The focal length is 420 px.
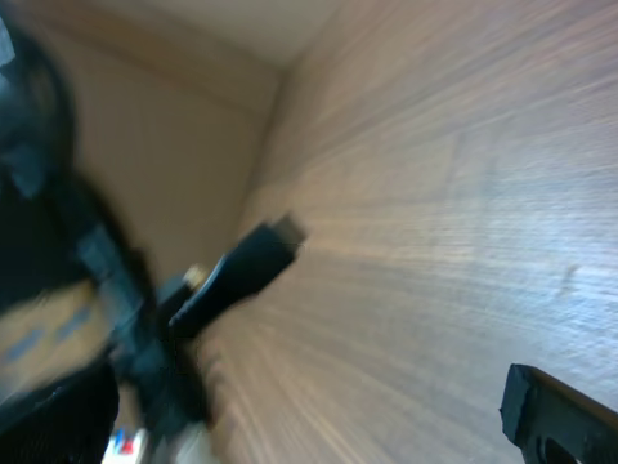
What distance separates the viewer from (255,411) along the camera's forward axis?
47.8cm

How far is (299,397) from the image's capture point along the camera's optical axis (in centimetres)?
39.4

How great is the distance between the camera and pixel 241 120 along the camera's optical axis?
857mm

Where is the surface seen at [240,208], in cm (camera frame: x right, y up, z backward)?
(-14.2, 4.9, -86.5)

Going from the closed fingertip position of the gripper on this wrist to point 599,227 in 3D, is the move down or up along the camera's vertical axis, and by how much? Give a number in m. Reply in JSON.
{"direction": "up", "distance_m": 0.037}

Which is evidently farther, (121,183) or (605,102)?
(121,183)

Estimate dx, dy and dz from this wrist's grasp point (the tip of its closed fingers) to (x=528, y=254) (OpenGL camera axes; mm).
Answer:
(112, 23, -118)

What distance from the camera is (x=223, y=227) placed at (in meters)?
0.853

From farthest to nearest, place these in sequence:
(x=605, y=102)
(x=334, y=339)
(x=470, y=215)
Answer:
(x=334, y=339)
(x=470, y=215)
(x=605, y=102)

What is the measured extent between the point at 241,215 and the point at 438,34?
560 millimetres

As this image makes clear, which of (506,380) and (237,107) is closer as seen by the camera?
(506,380)

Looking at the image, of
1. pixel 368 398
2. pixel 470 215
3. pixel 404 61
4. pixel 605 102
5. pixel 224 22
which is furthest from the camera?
pixel 224 22

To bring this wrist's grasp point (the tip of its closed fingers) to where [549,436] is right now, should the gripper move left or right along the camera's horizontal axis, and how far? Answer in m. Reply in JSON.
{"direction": "right", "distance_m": 0.045}

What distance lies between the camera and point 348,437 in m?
0.306

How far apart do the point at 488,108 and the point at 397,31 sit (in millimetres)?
210

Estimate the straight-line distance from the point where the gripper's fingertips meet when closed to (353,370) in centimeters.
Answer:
24.5

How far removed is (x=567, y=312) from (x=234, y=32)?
779 millimetres

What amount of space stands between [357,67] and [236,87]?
0.408m

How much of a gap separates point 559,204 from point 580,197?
0.011 meters

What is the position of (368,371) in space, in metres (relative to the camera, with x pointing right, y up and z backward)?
(0.044, -0.103, -0.307)

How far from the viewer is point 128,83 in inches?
30.93

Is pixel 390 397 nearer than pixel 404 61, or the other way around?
pixel 390 397

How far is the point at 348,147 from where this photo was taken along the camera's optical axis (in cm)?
46.2

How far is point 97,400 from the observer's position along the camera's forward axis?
0.285ft

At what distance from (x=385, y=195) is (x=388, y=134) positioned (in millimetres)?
65

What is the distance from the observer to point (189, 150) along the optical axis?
0.824m

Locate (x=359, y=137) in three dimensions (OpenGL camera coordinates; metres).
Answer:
(0.054, 0.100, -0.442)
